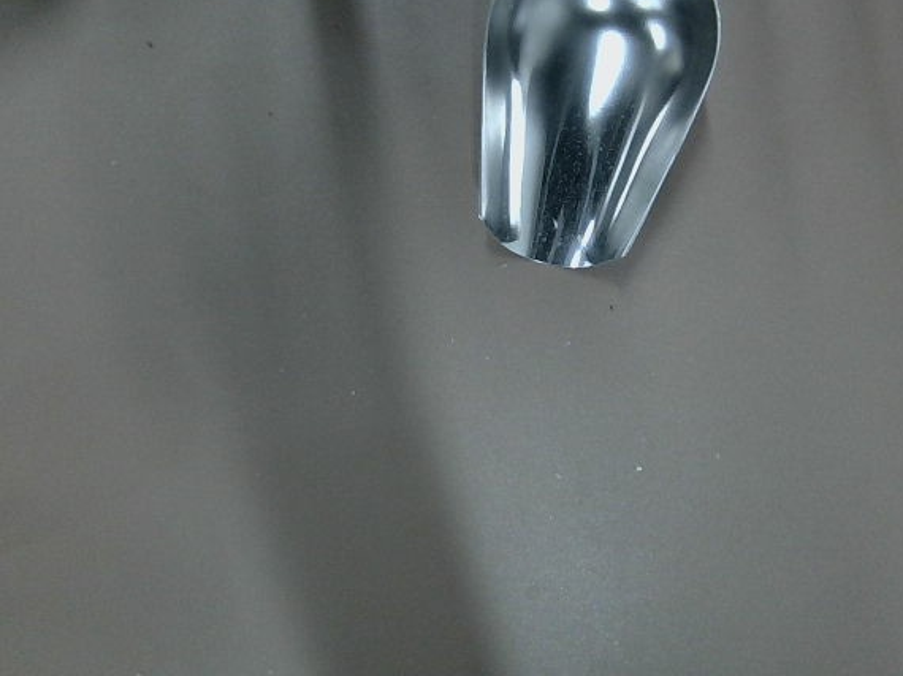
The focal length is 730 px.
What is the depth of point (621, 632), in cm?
35.9
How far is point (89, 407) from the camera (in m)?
0.355
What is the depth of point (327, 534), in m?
0.358
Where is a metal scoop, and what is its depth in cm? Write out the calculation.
Position in the image: (604, 18)
Endpoints: (486, 64), (695, 116)
Size in pixels = sqrt((695 - 486)^2 + (116 - 64)^2) = 215 px
Physical size: about 9.4 cm
Depth = focal length * physical size / size in pixels = 730 * 9.4 / 215 = 31.9 cm
